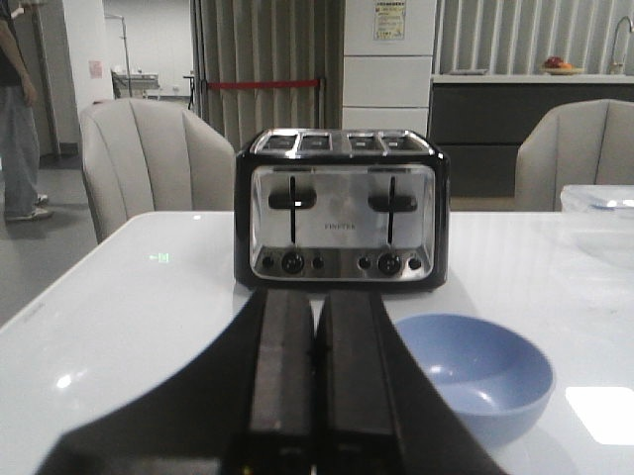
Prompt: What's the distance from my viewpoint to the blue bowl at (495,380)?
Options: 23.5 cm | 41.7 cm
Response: 41.7 cm

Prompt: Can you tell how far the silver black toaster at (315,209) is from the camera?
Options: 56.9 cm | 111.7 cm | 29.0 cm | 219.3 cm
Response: 56.9 cm

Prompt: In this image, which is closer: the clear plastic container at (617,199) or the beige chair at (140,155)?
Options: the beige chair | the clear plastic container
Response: the clear plastic container

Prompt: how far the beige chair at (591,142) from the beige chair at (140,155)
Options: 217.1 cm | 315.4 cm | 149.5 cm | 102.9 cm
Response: 149.5 cm

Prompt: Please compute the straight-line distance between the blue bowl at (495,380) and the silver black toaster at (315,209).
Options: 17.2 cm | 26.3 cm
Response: 26.3 cm

